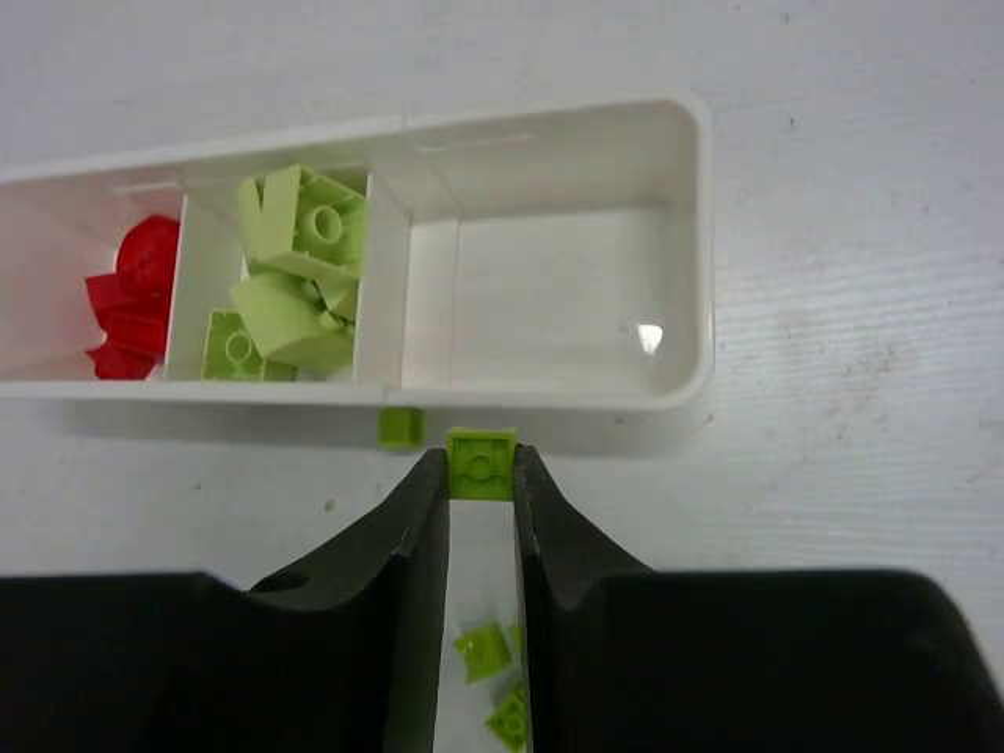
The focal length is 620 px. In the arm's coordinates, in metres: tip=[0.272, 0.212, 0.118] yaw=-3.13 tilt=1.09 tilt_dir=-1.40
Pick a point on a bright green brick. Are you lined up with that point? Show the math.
Bright green brick: at (479, 454)
Going straight down, the gripper lands at: (483, 461)
Error right in the image ≈ 0.001 m
Error up in the image ≈ 0.001 m
Image right, in the arm's axes = (cos(yaw), sin(yaw)) = (cos(-3.13), sin(-3.13)) = (-1.000, -0.012)
Image up, in the arm's axes = (-sin(yaw), cos(yaw)) = (0.012, -1.000)
Move = error right * image right + error up * image up = 0.001 * (-1.000, -0.012) + 0.001 * (0.012, -1.000) = (-0.001, -0.001) m
Goal = tip + move = (0.272, 0.212) + (-0.001, -0.001) = (0.271, 0.211) m
Distance to move = sqrt((-0.001)^2 + (-0.001)^2) = 0.001 m
Lined up (within 0.02 m)? 0.001 < 0.02, so yes
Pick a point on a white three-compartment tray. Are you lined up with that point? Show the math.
White three-compartment tray: at (538, 270)
Going straight down, the gripper lands at: (483, 461)
Error right in the image ≈ -0.008 m, after correcting for the viewing angle (in raw pixels, the point is right of the landing spot)
Error up in the image ≈ 0.082 m
Image right, in the arm's axes = (cos(yaw), sin(yaw)) = (cos(-3.13), sin(-3.13)) = (-1.000, -0.012)
Image up, in the arm's axes = (-sin(yaw), cos(yaw)) = (0.012, -1.000)
Move = error right * image right + error up * image up = -0.008 * (-1.000, -0.012) + 0.082 * (0.012, -1.000) = (0.009, -0.082) m
Goal = tip + move = (0.272, 0.212) + (0.009, -0.082) = (0.281, 0.130) m
Distance to move = sqrt(0.009^2 + (-0.082)^2) = 0.082 m
Lined up (within 0.02 m)? 0.082 >= 0.02, so no
